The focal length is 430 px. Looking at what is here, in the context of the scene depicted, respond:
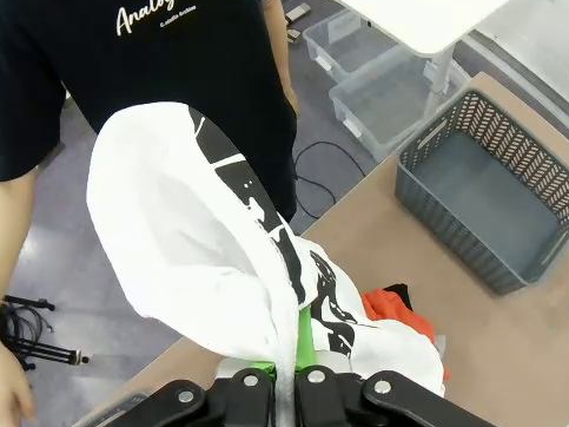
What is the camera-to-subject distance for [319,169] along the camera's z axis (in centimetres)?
178.7

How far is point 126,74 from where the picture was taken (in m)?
0.471

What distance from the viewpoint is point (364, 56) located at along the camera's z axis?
1.964m

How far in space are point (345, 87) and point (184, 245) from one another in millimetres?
1699

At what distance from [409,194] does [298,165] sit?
1.132 metres

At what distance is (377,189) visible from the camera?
767 millimetres

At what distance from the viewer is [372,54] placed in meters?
1.963

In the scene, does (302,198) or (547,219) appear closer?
(547,219)

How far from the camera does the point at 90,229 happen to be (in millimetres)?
1806

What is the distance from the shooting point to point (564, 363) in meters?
0.602

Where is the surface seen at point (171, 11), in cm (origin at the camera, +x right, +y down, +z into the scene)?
(-13.2, -23.4, 44.5)

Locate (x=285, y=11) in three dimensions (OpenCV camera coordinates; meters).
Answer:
(0.008, -1.115, 2.174)

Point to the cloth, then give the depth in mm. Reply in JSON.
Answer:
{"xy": [202, 242], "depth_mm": 136}

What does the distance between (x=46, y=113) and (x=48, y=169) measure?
178.9 centimetres

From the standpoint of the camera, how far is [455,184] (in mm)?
746

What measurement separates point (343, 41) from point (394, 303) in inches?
68.63

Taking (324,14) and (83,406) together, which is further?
(324,14)

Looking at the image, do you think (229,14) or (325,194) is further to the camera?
(325,194)
